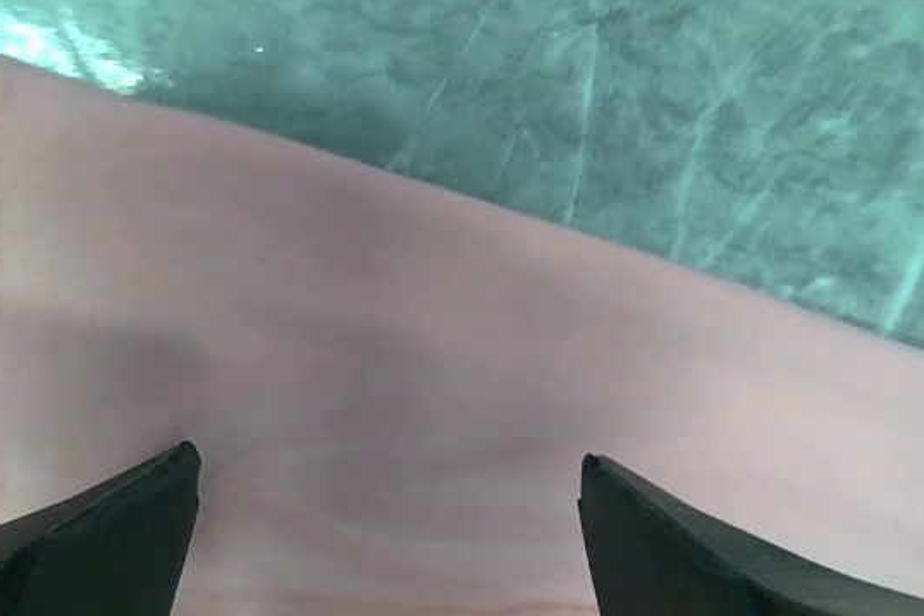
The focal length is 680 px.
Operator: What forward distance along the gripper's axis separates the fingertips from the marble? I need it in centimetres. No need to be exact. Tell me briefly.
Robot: 8 cm forward.
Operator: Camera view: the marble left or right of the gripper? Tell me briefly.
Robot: Looks like right.
